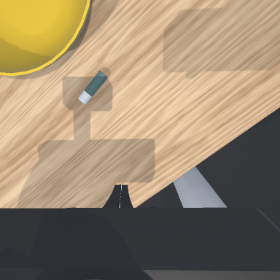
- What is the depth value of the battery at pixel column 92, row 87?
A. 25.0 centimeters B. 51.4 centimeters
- A. 25.0 centimeters
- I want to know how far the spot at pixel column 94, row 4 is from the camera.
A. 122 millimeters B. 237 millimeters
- B. 237 millimeters
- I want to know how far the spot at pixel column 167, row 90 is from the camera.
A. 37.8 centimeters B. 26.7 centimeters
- B. 26.7 centimeters
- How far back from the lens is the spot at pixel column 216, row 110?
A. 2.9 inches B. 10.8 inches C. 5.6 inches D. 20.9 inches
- B. 10.8 inches
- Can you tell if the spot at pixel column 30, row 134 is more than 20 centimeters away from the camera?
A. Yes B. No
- A. Yes
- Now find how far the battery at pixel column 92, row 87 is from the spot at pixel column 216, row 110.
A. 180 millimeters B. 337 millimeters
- A. 180 millimeters
